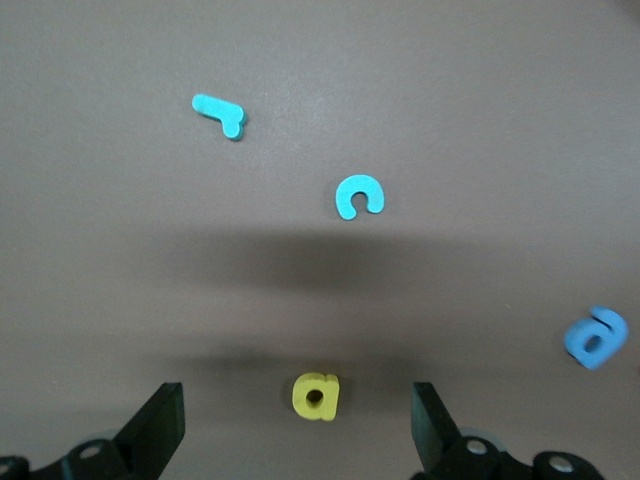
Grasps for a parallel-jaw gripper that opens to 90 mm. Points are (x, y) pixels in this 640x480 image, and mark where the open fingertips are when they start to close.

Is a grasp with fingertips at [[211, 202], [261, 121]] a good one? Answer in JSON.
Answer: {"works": false, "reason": "slips"}

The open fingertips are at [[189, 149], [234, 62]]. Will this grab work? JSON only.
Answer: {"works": true}

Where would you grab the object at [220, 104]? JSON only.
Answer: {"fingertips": [[201, 142], [246, 83]]}

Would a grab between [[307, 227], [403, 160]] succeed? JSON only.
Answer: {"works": true}

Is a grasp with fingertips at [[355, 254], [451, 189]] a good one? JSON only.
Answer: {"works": false, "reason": "misses"}

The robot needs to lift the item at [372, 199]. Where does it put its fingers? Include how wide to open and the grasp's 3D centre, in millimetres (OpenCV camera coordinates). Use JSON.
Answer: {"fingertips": [[306, 207], [409, 181]], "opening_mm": 56, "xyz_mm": [18, -26, 203]}

